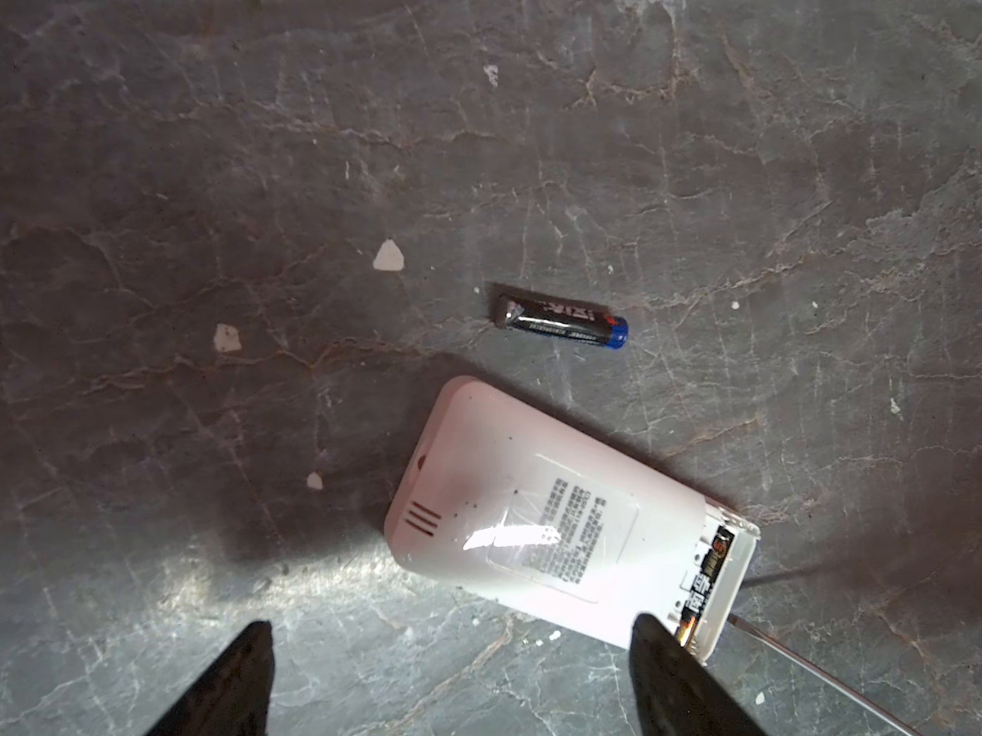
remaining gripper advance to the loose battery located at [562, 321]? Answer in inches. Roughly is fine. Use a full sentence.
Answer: In the pointing direction, the distance still to close between the jaws and the loose battery located at [562, 321] is 3 inches.
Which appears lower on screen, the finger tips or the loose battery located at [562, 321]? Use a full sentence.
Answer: In the camera image, the finger tips appear lower than the loose battery located at [562, 321].
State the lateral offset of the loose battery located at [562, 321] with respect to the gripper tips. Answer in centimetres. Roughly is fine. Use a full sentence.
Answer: Lining my fingers up with the loose battery located at [562, 321] takes a sideways move of 4 centimetres right.
